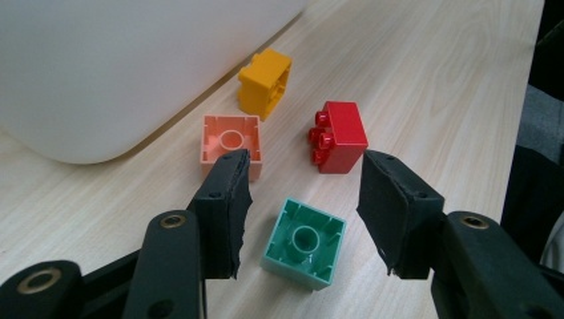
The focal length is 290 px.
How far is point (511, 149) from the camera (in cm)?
21.9
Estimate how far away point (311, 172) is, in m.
0.179
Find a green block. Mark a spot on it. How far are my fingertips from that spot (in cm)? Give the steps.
Where the fingertips would meet: pixel (306, 178), depth ≈ 11.4 cm
Green block: pixel (299, 257), depth ≈ 13.1 cm
Ahead = object depth − fingertip depth = 13.1 − 11.4 = 1.7 cm
Right of the fingertips ≈ -0.1 cm
Down from the fingertips ≈ 3.7 cm
Total distance = √(ahead² + right² + down²) = √(1.7² + (-0.1)² + 3.7²) = 4.1 cm
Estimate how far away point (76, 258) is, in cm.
13.2
